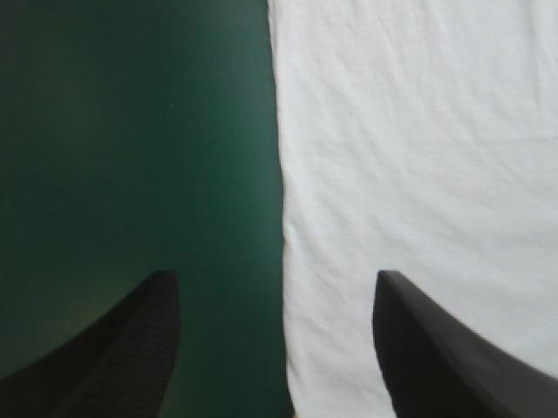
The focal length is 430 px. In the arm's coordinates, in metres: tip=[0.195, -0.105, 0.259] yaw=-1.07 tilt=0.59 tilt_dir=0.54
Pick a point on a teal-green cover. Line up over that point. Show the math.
Teal-green cover: pixel (131, 131)
Going straight down, the gripper lands at: (287, 292)
Gap right in the image ≈ -0.114 m
Gap up in the image ≈ 0.121 m
Image right, in the arm's axes = (cos(yaw), sin(yaw)) = (cos(-1.07), sin(-1.07)) = (0.480, -0.877)
Image up, in the arm's axes = (-sin(yaw), cos(yaw)) = (0.877, 0.480)
Move = gap right * image right + gap up * image up = -0.114 * (0.480, -0.877) + 0.121 * (0.877, 0.480) = (0.051, 0.158) m
Goal = tip + move = (0.195, -0.105) + (0.051, 0.158) = (0.246, 0.053) m
Length of the move = sqrt(0.051^2 + 0.158^2) = 0.166 m
Lined up before moving (within 0.02 m)? 0.166 >= 0.02, so no
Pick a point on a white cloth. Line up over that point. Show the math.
White cloth: pixel (418, 131)
Going straight down, the gripper lands at: (287, 292)
Gap right in the image ≈ 0.098 m
Gap up in the image ≈ 0.110 m
Image right, in the arm's axes = (cos(yaw), sin(yaw)) = (cos(-1.07), sin(-1.07)) = (0.480, -0.877)
Image up, in the arm's axes = (-sin(yaw), cos(yaw)) = (0.877, 0.480)
Move = gap right * image right + gap up * image up = 0.098 * (0.480, -0.877) + 0.110 * (0.877, 0.480) = (0.144, -0.033) m
Goal = tip + move = (0.195, -0.105) + (0.144, -0.033) = (0.339, -0.138) m
Length of the move = sqrt(0.144^2 + (-0.033)^2) = 0.148 m
Lined up before moving (within 0.02 m)? 0.148 >= 0.02, so no
